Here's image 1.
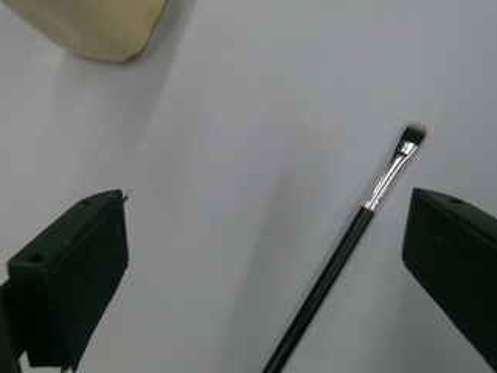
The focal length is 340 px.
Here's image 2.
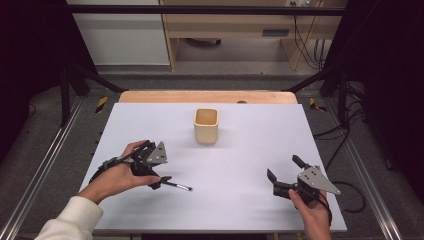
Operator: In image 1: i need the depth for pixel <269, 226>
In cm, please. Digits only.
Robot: 18.6
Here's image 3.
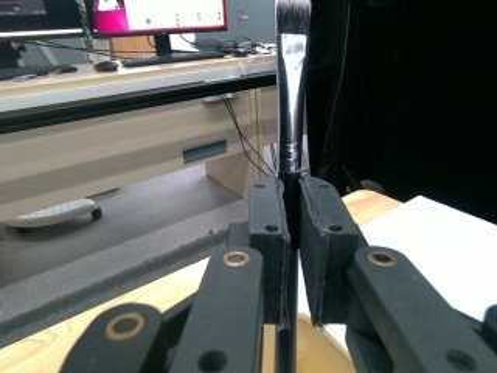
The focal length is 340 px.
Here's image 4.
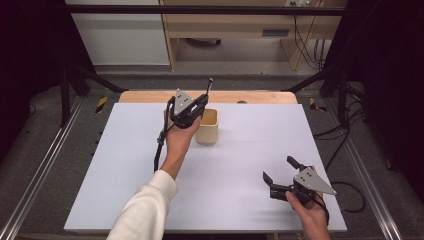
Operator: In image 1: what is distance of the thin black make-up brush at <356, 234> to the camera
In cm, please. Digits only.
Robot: 17.3
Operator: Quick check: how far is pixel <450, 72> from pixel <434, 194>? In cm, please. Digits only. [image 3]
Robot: 45.3
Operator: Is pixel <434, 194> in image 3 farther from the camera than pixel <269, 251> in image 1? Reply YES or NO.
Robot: YES.
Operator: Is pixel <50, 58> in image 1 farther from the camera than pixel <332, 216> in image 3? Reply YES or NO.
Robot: YES.
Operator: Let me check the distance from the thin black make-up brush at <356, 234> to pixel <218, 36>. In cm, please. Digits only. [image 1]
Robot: 15.2
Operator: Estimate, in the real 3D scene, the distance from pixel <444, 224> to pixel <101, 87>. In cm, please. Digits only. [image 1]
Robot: 22.9
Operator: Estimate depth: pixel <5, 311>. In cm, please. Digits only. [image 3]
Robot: 123.9
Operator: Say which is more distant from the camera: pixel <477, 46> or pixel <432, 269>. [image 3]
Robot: pixel <477, 46>
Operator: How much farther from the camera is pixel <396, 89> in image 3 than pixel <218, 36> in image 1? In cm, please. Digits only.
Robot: 103.6
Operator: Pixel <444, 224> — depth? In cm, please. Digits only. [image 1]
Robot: 8.5
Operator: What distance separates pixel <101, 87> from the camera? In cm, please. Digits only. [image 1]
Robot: 23.5
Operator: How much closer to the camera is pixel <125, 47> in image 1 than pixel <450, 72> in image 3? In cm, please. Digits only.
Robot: 85.1
